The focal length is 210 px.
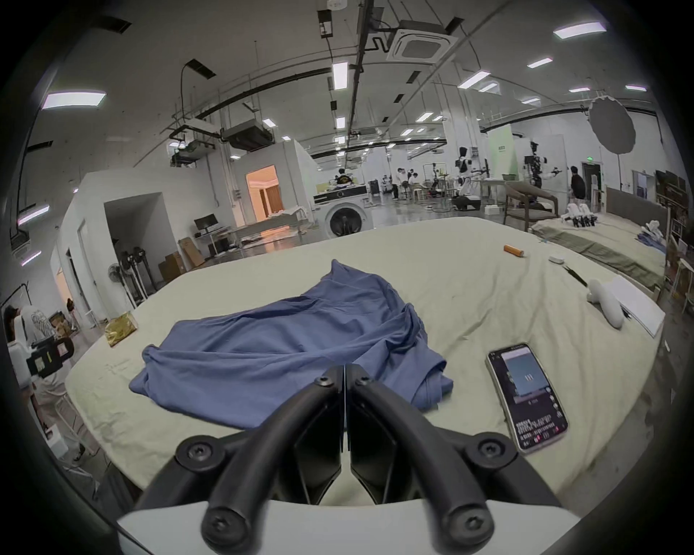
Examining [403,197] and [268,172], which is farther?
[403,197]

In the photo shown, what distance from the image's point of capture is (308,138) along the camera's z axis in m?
7.12

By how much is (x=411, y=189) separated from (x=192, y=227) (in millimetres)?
7732

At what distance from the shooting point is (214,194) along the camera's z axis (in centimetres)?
550.7

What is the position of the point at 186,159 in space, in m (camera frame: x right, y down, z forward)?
(-4.978, -3.665, 4.371)

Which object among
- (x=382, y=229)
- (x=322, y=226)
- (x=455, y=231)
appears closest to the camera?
(x=455, y=231)

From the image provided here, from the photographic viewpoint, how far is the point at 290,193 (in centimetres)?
642.7

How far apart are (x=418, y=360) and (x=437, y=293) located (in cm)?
20.3

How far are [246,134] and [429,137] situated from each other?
275.85 inches

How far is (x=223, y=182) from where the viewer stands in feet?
17.84

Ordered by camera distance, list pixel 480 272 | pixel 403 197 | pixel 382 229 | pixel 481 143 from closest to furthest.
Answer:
pixel 480 272 < pixel 382 229 < pixel 481 143 < pixel 403 197

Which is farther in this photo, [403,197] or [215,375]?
[403,197]

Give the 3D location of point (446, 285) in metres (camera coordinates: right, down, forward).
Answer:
(0.221, 0.016, 0.425)

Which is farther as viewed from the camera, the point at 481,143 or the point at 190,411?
the point at 481,143

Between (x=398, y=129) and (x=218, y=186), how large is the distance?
722.9 centimetres

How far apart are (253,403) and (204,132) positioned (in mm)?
6370

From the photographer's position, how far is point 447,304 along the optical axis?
0.36 meters

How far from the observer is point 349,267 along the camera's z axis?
55.2 cm

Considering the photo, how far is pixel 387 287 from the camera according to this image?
418 millimetres

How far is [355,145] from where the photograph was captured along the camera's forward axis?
7193mm

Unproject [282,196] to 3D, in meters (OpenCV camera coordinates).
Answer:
(-2.220, -2.772, 6.436)

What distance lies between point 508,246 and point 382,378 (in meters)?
0.58

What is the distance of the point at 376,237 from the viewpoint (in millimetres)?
909
